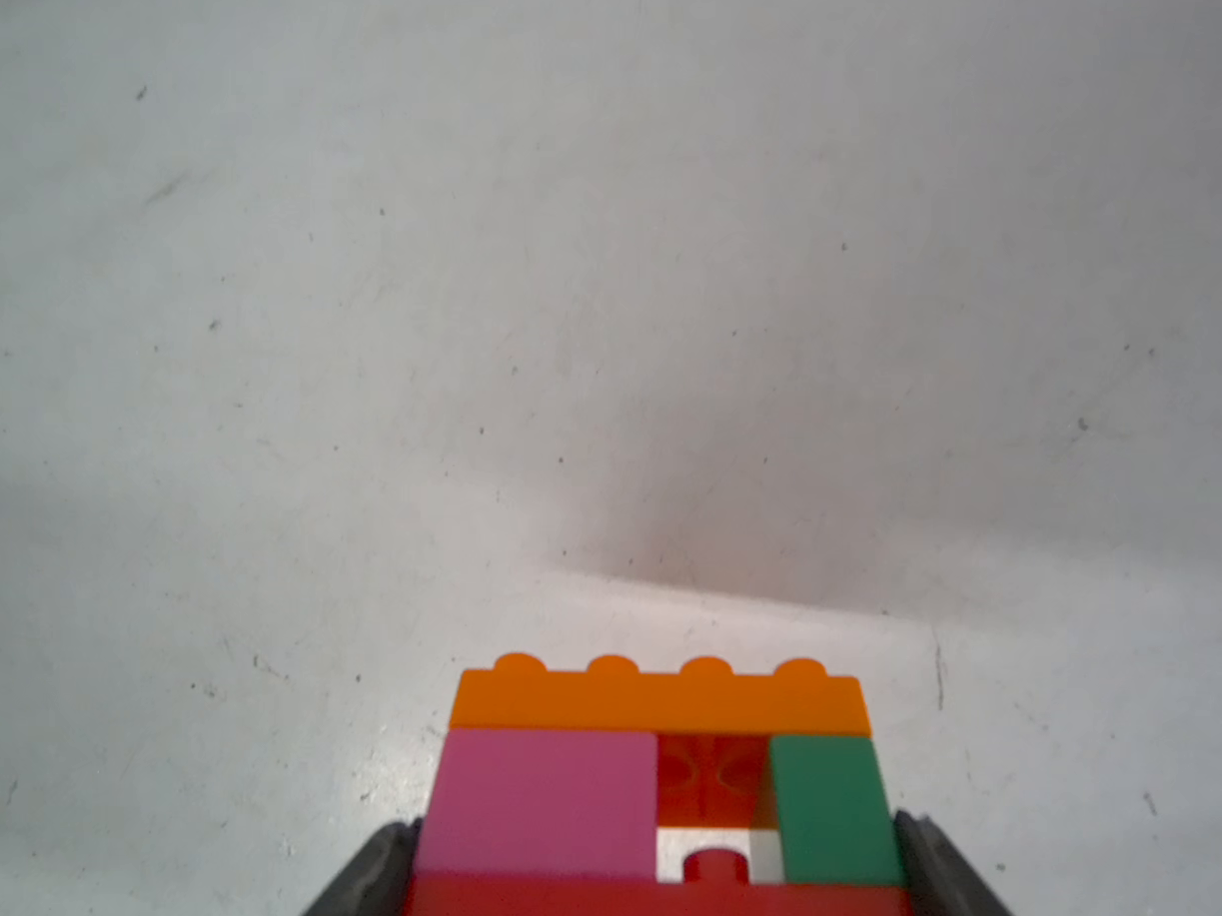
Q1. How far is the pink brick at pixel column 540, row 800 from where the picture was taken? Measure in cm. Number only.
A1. 9.5

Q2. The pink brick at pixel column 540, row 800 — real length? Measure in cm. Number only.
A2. 3.2

